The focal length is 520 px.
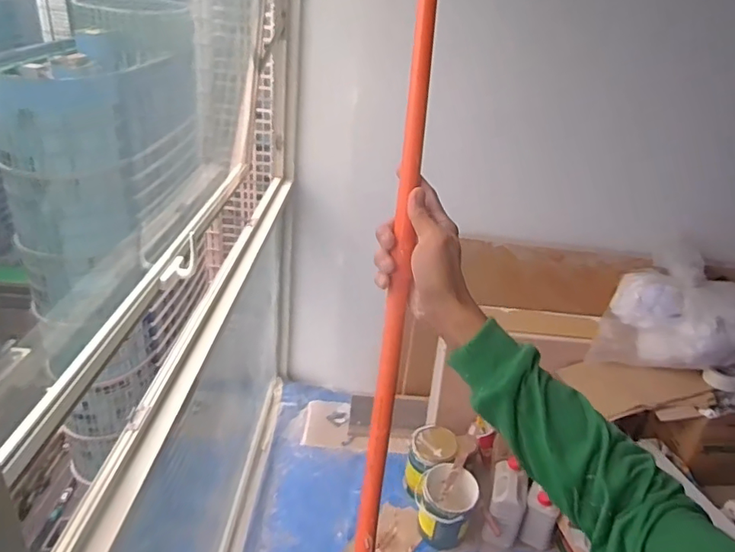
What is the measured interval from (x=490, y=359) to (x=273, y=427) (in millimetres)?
1821

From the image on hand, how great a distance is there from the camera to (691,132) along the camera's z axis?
2199 millimetres

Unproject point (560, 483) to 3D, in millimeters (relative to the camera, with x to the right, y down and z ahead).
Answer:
(166, 176, 446)

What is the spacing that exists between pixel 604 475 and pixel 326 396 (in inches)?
79.69

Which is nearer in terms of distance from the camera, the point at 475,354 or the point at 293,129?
the point at 475,354

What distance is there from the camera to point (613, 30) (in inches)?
86.41

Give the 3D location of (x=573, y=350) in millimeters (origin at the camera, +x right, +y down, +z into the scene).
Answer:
(748, 268, 1862)

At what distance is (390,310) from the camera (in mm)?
517

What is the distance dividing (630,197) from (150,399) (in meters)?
2.328

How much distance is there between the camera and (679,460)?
5.543 feet

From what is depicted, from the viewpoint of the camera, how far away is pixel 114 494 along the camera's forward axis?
773 millimetres

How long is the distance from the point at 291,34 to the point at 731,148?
1927 mm

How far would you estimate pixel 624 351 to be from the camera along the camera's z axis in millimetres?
1804

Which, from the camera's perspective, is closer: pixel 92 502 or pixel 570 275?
pixel 92 502

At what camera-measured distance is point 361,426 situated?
2194 millimetres

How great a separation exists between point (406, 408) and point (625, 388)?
787 mm

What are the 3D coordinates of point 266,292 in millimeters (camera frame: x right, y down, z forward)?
(-382, 61, 2054)

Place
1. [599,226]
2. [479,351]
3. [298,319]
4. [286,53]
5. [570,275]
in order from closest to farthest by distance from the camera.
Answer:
1. [479,351]
2. [286,53]
3. [570,275]
4. [298,319]
5. [599,226]

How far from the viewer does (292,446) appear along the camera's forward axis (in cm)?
208.7

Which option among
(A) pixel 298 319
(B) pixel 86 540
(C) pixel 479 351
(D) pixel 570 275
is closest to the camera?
(C) pixel 479 351

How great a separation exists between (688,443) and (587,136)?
1.397 meters

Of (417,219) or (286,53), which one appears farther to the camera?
(286,53)

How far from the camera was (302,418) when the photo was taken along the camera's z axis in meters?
2.193
